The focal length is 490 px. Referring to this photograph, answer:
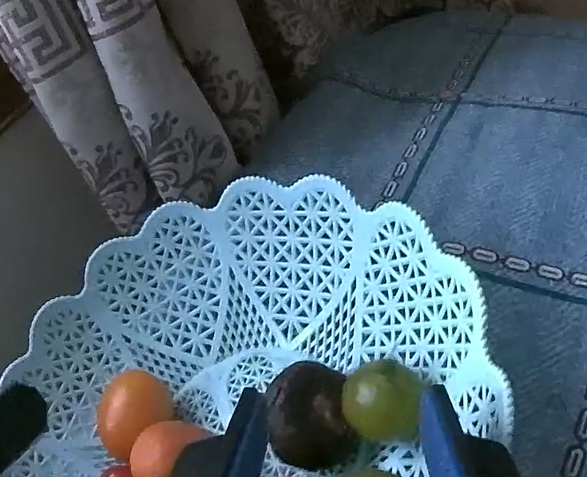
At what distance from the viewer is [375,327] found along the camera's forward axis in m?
0.192

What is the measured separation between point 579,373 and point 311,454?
10.8 centimetres

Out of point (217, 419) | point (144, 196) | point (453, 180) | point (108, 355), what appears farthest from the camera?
point (144, 196)

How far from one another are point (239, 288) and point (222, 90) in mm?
136

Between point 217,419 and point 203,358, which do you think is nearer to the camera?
point 217,419

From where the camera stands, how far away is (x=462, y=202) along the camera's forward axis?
24.1 centimetres

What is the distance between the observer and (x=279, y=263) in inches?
8.90

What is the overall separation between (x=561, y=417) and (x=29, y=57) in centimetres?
28.1

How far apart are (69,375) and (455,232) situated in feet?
0.664

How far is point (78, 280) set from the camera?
0.336 m

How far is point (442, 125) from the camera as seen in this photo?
28.8 centimetres

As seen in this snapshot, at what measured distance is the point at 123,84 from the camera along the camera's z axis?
226 millimetres

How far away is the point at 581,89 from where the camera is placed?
0.272 metres

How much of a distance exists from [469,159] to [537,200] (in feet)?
0.161

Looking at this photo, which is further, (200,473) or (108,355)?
(108,355)

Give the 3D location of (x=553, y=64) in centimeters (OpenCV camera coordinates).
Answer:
(18.2, -12.9, 30.2)

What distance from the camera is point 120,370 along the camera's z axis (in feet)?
0.752

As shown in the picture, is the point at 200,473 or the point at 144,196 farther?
the point at 144,196

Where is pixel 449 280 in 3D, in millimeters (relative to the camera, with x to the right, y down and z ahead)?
(51, 14, 156)

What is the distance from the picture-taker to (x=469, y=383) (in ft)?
0.451

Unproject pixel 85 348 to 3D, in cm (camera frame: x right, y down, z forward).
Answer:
(-10.5, 5.3, 22.7)

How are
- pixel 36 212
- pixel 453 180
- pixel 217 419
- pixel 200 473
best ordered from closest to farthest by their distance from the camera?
1. pixel 200 473
2. pixel 217 419
3. pixel 453 180
4. pixel 36 212

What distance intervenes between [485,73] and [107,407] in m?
0.314
